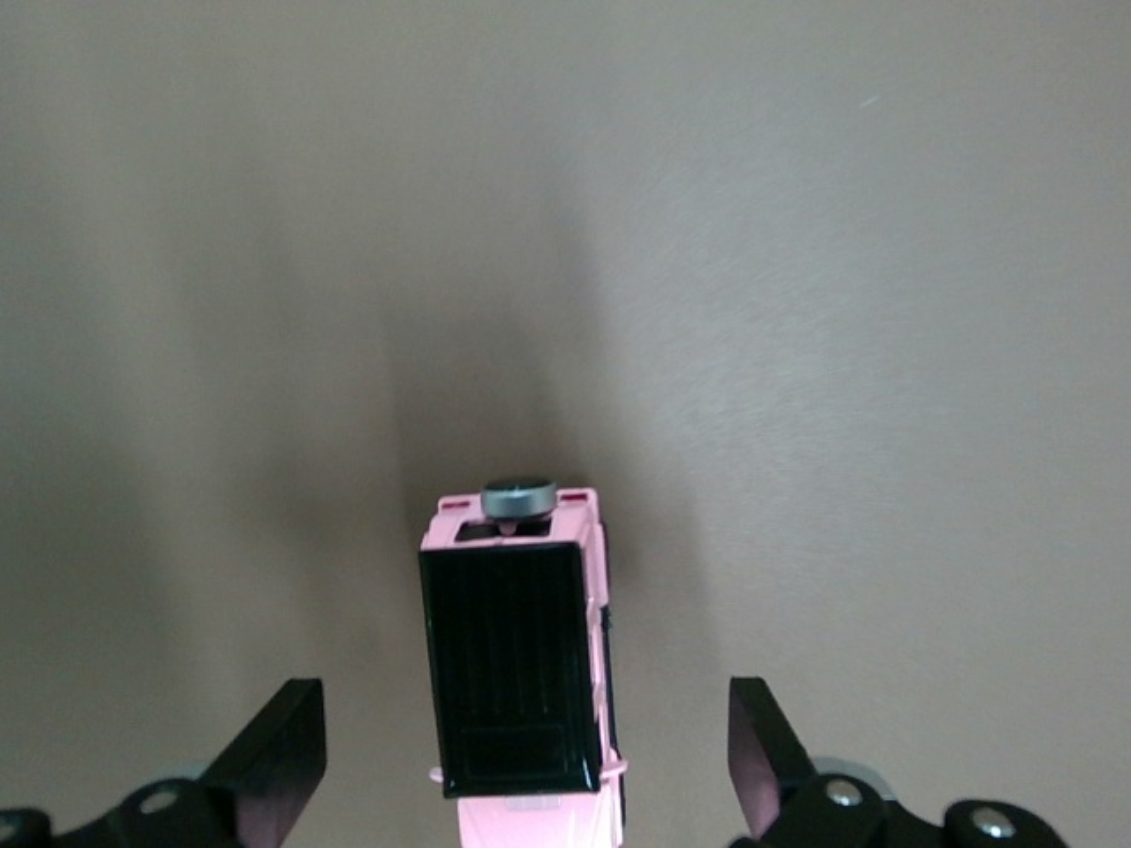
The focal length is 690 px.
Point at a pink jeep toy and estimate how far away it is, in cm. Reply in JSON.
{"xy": [513, 555], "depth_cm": 17.8}
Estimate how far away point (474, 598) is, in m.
0.18
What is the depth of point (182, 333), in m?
0.22
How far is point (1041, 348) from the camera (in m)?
0.21
